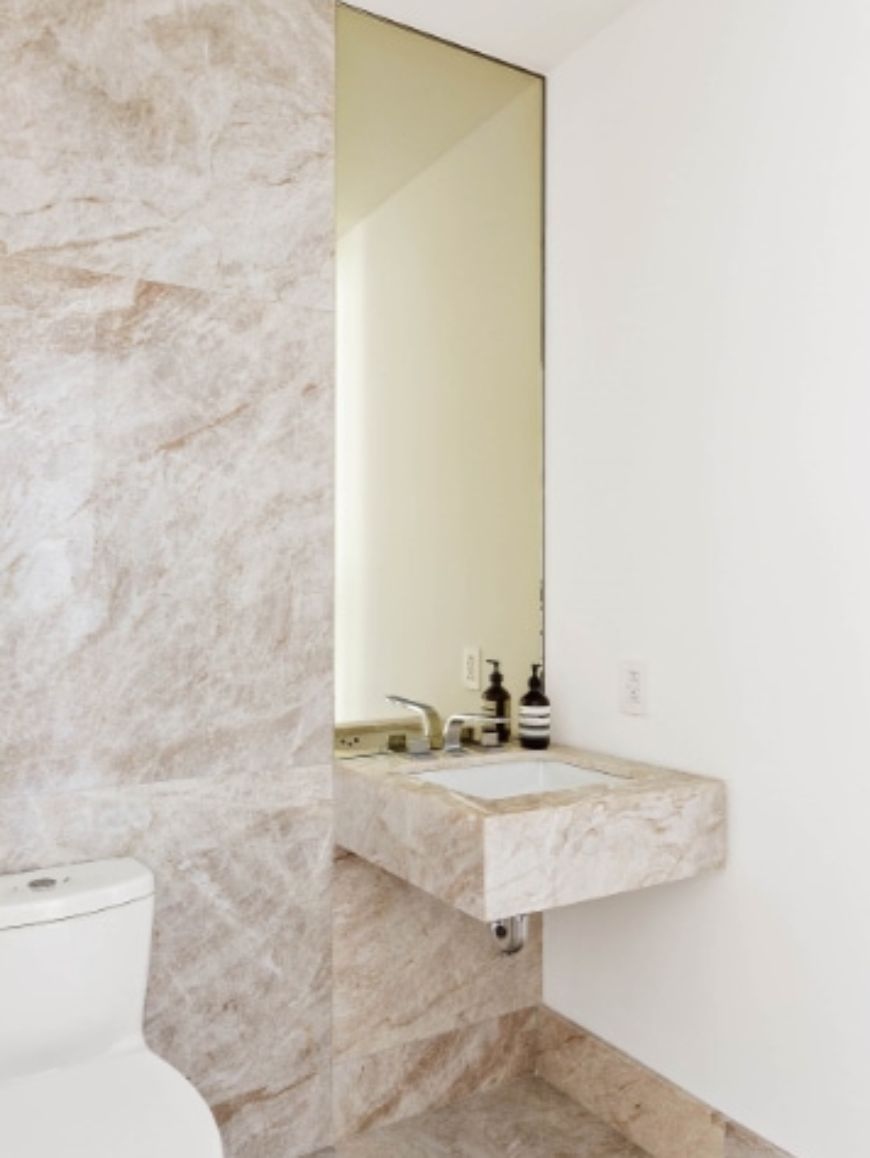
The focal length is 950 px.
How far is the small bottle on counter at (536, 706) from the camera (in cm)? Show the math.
Endpoints: (533, 664), (533, 750)
Real span: about 19.9 cm
Span in the image = 750 - 664 = 86 px
Distance from the camera = focal length * real span / span in the image = 950 * 19.9 / 86 = 219.8 cm
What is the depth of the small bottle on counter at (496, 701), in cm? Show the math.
Endpoints: (486, 660), (510, 737)
Real span: about 19.1 cm
Span in the image = sqrt((510 - 486)^2 + (737 - 660)^2) = 81 px
Distance from the camera = focal length * real span / span in the image = 950 * 19.1 / 81 = 224.0 cm
